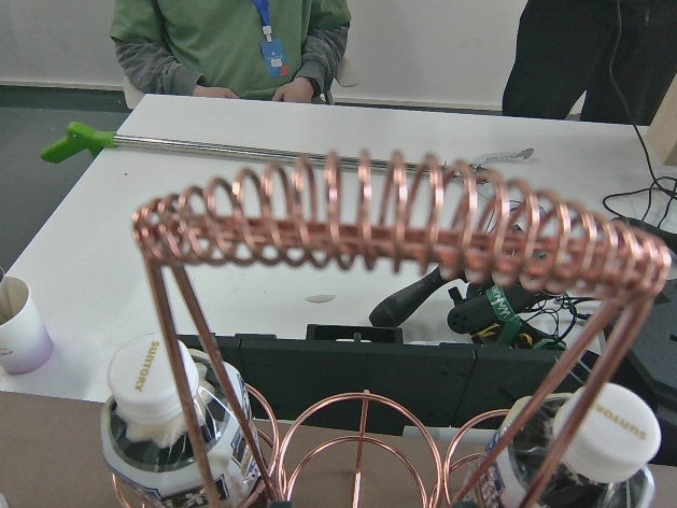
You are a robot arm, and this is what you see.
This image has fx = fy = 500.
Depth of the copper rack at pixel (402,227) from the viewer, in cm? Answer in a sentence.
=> From the lens, the copper rack at pixel (402,227) is about 8.3 centimeters away.
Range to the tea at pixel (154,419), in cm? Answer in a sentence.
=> The distance from the camera to the tea at pixel (154,419) is 18.3 centimeters.
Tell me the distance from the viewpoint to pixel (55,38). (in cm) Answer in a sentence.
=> From the viewpoint of this photo, pixel (55,38) is 219.9 centimeters away.
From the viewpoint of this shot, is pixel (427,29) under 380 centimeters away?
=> yes
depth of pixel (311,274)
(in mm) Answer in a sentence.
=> Pixel (311,274) has a depth from the camera of 649 millimeters.
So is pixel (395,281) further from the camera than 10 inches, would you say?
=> yes
